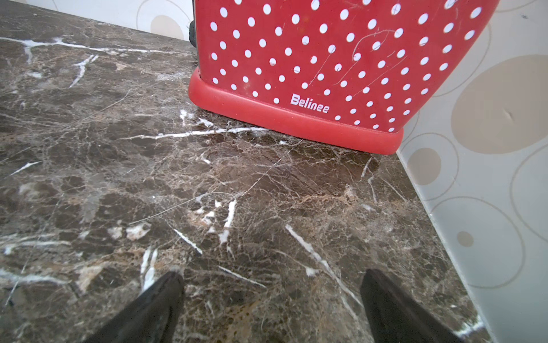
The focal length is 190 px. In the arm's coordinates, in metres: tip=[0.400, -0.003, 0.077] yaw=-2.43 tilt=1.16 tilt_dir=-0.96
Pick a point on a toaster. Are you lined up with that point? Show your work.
Toaster: pixel (326, 59)
Spot straight below the gripper: (254, 299)
Offset right in the picture ≈ 0.038 m
Offset up in the picture ≈ 0.164 m
Picture right, in the arm's axes = (cos(yaw), sin(yaw)) = (cos(-2.43), sin(-2.43)) = (-0.757, -0.653)
Picture up, in the arm's axes = (-sin(yaw), cos(yaw)) = (0.653, -0.757)
Move = offset right × picture right + offset up × picture up = 0.038 × (-0.757, -0.653) + 0.164 × (0.653, -0.757) = (0.078, -0.149) m
Target = tip + move = (0.400, -0.003) + (0.078, -0.149) = (0.478, -0.152) m
Distance to move = √(0.078² + (-0.149)²) = 0.168 m
Lined up (within 0.02 m)? 0.168 ≥ 0.02, so no
